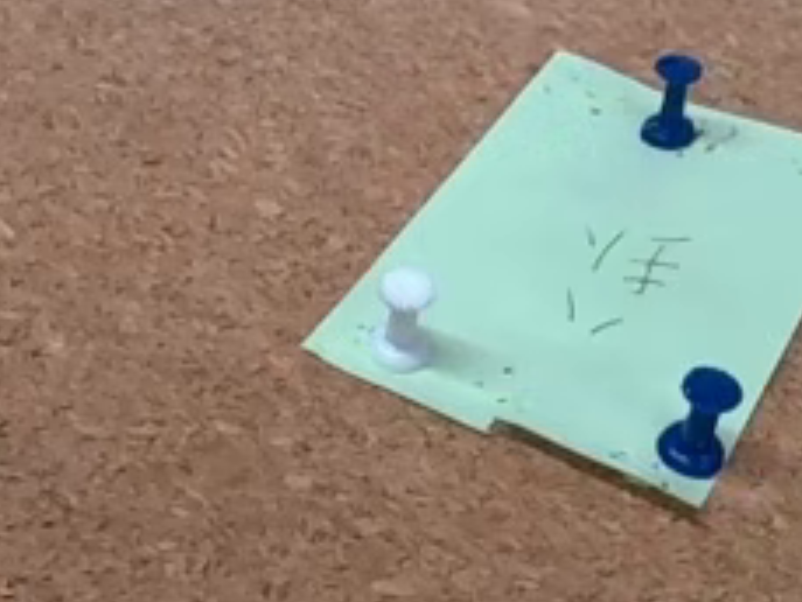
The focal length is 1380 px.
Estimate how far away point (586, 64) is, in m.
0.21
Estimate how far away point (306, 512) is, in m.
0.15
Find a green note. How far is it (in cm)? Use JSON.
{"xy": [604, 264], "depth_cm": 18.1}
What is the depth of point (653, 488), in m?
0.16
